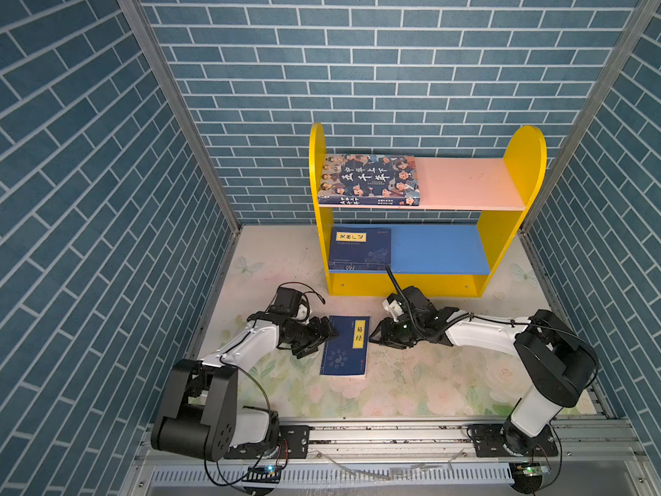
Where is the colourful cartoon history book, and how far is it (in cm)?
(346, 179), 73.5 cm
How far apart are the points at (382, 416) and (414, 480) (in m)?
0.155
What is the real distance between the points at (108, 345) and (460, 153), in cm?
109.5
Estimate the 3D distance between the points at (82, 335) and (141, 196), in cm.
34.8
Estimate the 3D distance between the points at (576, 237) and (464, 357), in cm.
53.1
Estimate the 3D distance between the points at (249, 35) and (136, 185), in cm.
47.6
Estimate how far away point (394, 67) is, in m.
0.829
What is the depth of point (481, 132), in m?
0.983
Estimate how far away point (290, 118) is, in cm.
94.7
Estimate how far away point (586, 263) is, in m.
0.925
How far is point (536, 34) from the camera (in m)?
0.777
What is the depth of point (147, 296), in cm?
78.2
